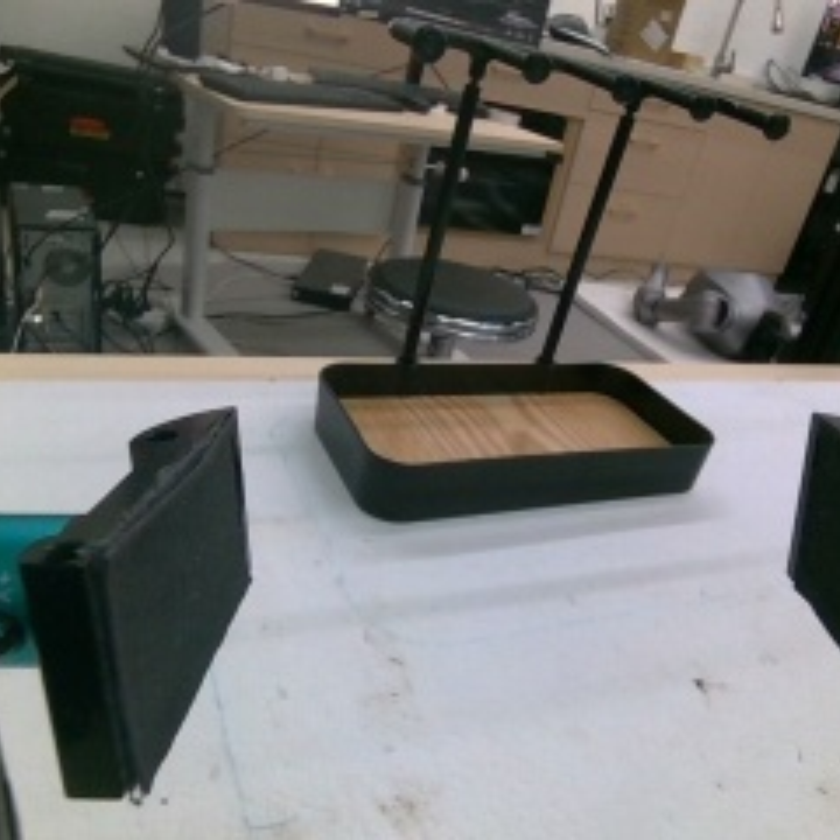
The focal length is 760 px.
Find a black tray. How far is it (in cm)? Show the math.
Pixel: (519, 435)
Opposite edges: (323, 442), (712, 442)
Apparent span = 712 - 323 = 389 px
Actual span ≈ 21.0 cm
Distance from the camera = focal length · actual span / apparent span = 760 · 21.0 / 389 = 41.0 cm
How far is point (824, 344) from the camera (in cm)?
138.1
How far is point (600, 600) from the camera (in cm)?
32.1
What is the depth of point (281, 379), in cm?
44.7
